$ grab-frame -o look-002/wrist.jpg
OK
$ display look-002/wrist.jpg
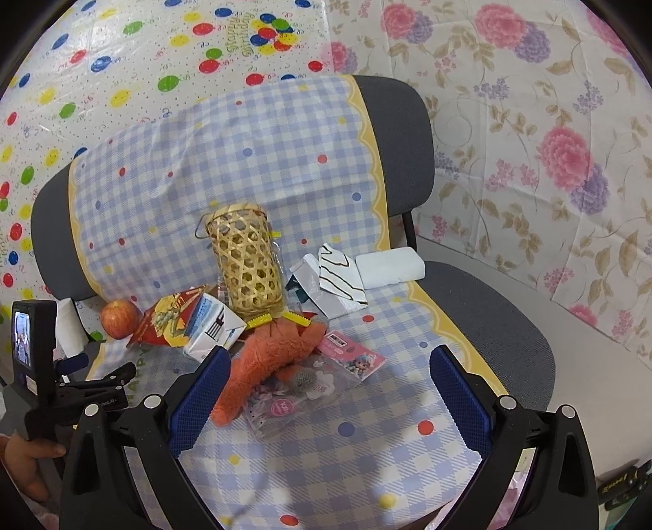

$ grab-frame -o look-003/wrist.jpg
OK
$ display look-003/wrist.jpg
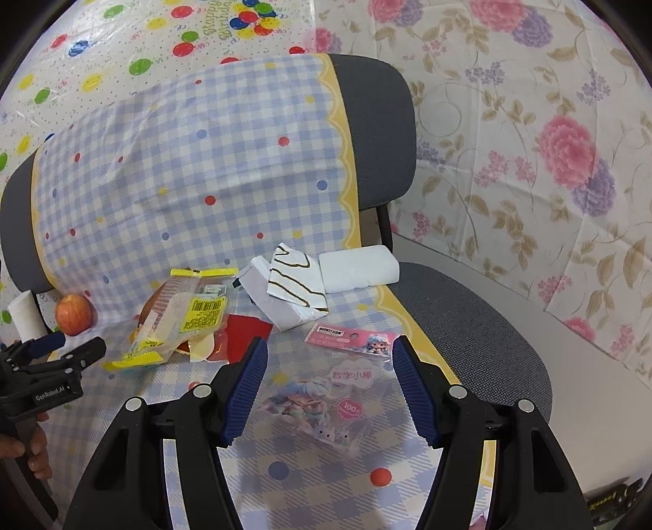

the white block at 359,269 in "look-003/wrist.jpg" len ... 10.3 centimeters
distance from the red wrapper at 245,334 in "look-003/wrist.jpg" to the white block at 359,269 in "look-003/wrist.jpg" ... 16.8 centimeters
